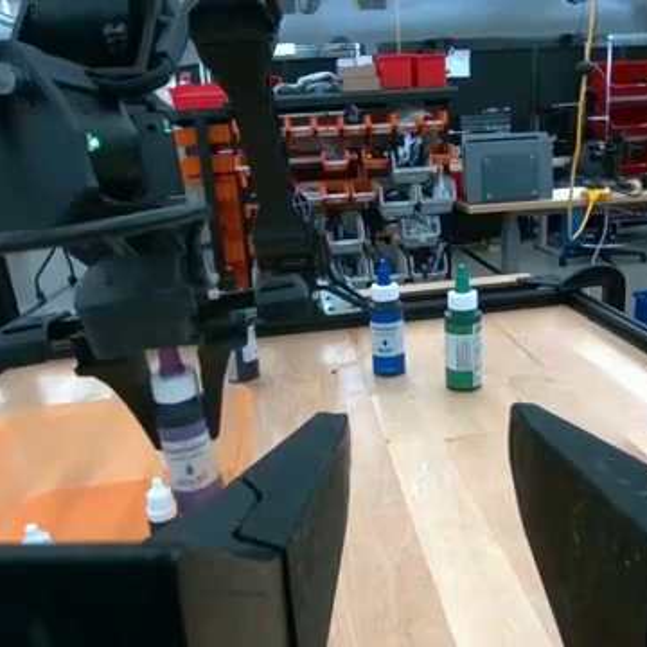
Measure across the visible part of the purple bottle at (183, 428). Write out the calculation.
Physical span ≈ 2.7 cm
Edge pixels: (158, 434), (205, 423)
Span in the image = √((205 − 158)² + (434 − 423)²) = 48 px
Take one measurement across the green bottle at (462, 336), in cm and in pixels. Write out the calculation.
Physical span ≈ 11.8 cm
Edge pixels: (460, 265), (465, 390)
Span in the image = √((465 − 460)² + (390 − 265)²) = 125 px
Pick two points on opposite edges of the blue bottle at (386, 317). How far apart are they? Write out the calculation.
Physical span ≈ 11.8 cm
Edge pixels: (384, 259), (389, 376)
Span in the image = √((389 − 384)² + (376 − 259)²) = 117 px
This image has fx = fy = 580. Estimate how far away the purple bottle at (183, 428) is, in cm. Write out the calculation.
Distance from the camera = focal length × physical span ÷ span in the image = 580 × 2.7 ÷ 48 = 32.6 cm
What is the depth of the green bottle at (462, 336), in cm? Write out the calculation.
Distance from the camera = focal length × physical span ÷ span in the image = 580 × 11.8 ÷ 125 = 54.8 cm
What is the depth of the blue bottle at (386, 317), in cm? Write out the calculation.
Distance from the camera = focal length × physical span ÷ span in the image = 580 × 11.8 ÷ 117 = 58.5 cm
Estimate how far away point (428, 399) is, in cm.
53.9
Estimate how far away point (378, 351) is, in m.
0.59
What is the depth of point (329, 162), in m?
2.19
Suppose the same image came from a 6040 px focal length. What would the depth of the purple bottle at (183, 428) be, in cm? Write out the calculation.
Distance from the camera = focal length × physical span ÷ span in the image = 6040 × 2.7 ÷ 48 = 339.8 cm
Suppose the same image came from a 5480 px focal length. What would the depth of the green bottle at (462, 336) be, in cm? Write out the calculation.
Distance from the camera = focal length × physical span ÷ span in the image = 5480 × 11.8 ÷ 125 = 517.3 cm
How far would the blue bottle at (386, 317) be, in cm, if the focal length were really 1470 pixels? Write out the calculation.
Distance from the camera = focal length × physical span ÷ span in the image = 1470 × 11.8 ÷ 117 = 148.3 cm
